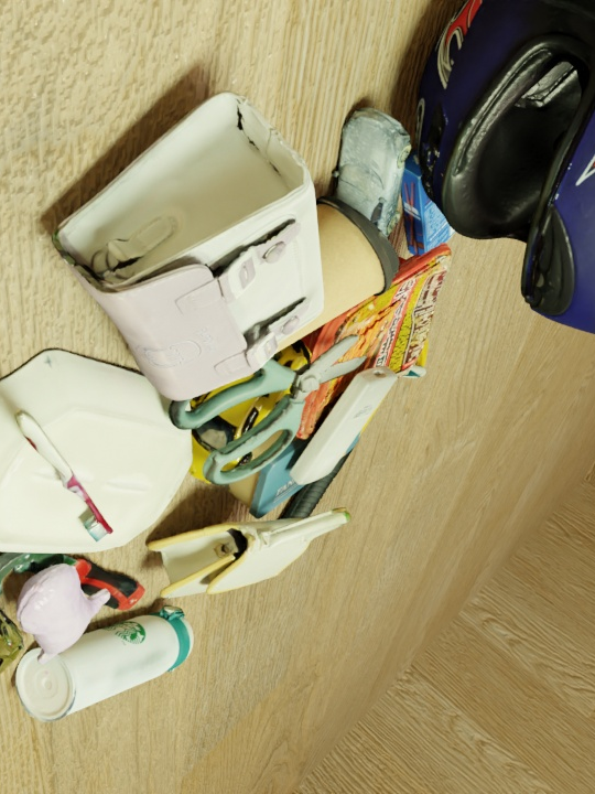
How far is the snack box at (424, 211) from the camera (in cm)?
96.6
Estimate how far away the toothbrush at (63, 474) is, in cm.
68.5
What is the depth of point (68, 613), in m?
0.81
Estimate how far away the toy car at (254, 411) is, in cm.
85.7
